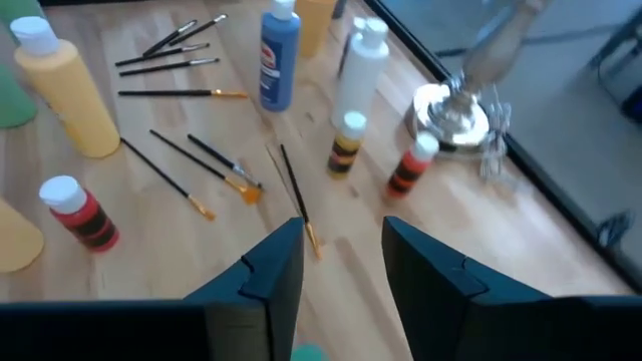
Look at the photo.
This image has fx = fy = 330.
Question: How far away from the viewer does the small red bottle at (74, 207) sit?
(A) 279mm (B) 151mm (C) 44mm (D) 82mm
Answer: (A)

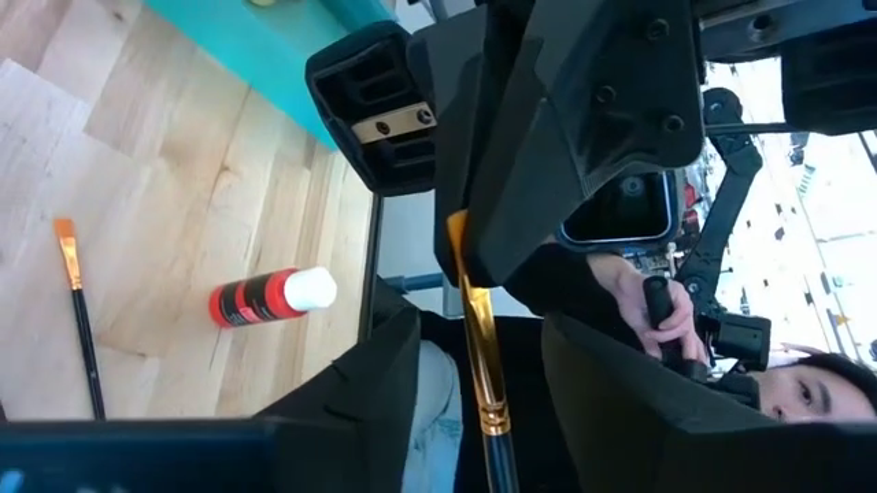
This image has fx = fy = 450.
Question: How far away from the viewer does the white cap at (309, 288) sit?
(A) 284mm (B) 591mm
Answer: (A)

